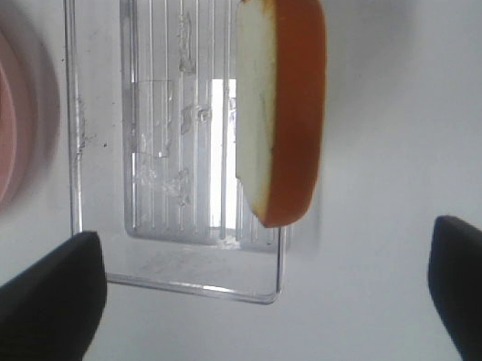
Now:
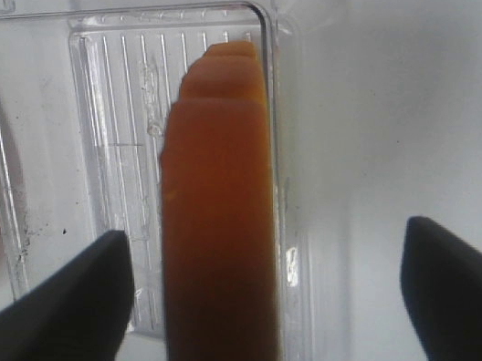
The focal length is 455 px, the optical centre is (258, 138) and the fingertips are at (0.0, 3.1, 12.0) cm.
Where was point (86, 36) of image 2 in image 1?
out of view
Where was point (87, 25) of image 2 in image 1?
out of view
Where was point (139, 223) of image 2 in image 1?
[162, 143]
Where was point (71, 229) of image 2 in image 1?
[109, 144]
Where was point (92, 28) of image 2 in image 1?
out of view
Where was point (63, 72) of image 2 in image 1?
[113, 23]
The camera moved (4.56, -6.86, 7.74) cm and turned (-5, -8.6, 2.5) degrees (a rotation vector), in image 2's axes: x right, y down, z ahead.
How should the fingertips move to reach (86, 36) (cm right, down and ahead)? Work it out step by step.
Same point in image 1: out of view, so can't triangulate
Depth by eye ≈ 23.1 cm
Right of the camera = (x − centre x) × depth / focal length = (86 − 258) × 23.1 / 455 = -8.7 cm
Down from the camera = (y − centre y) × depth / focal length = (36 − 138) × 23.1 / 455 = -5.2 cm
Offset = (right, down, depth) − fingertips = (-8.7, -5.2, 23.1) − (0.0, 3.1, 12.0) = (-8.7, -8.3, 11.1) cm
Would the fingertips close on that exact spot? no
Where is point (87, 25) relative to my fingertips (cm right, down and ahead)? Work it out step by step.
Same point in image 1: out of view, so can't triangulate
Depth by eye ≈ 22.9 cm
Right of the camera = (x − centre x) × depth / focal length = (87 − 258) × 22.9 / 455 = -8.6 cm
Down from the camera = (y − centre y) × depth / focal length = (25 − 138) × 22.9 / 455 = -5.7 cm
Offset = (right, down, depth) − fingertips = (-8.6, -5.7, 22.9) − (0.0, 3.1, 12.0) = (-8.6, -8.8, 10.9) cm
Would the fingertips close on that exact spot? no
